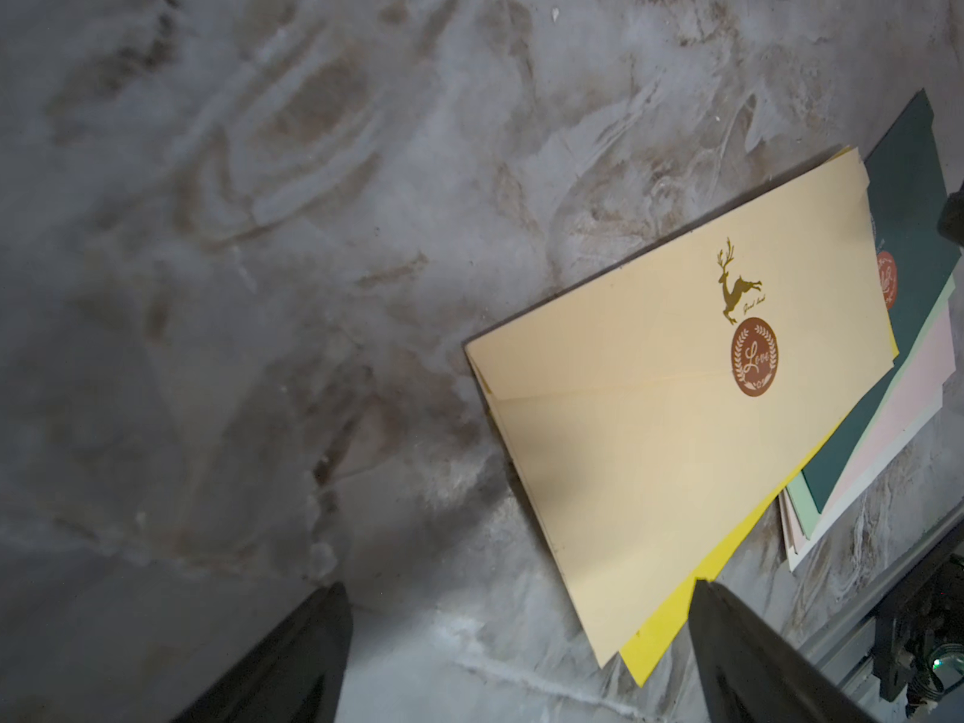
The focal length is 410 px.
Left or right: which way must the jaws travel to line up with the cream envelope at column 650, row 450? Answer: right
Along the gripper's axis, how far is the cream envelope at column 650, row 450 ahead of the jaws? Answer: 0.059 m
